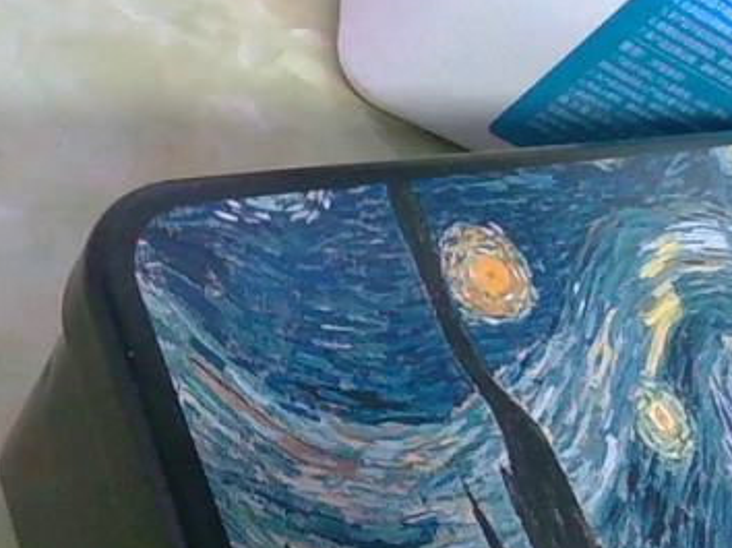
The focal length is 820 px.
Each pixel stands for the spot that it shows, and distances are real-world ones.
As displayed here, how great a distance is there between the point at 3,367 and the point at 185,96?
0.314ft

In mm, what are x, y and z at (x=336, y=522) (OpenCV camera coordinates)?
(-3, 29, 92)

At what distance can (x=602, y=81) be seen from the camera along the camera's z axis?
0.241 m

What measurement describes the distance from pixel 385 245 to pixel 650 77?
154 millimetres

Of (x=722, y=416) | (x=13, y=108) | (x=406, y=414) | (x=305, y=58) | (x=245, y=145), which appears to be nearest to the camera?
(x=406, y=414)

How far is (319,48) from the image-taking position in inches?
10.38

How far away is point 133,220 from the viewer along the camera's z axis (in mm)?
99

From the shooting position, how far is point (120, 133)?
20.7 centimetres

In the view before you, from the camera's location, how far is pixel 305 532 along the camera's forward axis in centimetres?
9.0

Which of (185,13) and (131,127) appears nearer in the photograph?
(131,127)

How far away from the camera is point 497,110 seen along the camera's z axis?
0.840 feet

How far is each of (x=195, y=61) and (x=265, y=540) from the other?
0.575 feet

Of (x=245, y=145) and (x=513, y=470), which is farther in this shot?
(x=245, y=145)

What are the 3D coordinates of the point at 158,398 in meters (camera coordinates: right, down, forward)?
(-0.024, 0.014, 0.091)

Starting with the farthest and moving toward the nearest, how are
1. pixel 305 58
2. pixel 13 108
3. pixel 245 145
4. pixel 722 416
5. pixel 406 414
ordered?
pixel 305 58 > pixel 245 145 > pixel 13 108 > pixel 722 416 > pixel 406 414

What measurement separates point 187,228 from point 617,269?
0.247 feet

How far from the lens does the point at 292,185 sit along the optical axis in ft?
0.370

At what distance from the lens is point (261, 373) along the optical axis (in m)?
0.097

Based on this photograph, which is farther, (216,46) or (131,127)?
(216,46)

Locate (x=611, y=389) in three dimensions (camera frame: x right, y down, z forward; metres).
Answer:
(0.037, 0.018, 0.126)

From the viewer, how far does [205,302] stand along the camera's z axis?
0.098m

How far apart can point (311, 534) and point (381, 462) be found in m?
0.013

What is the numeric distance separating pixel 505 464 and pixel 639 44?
159 mm
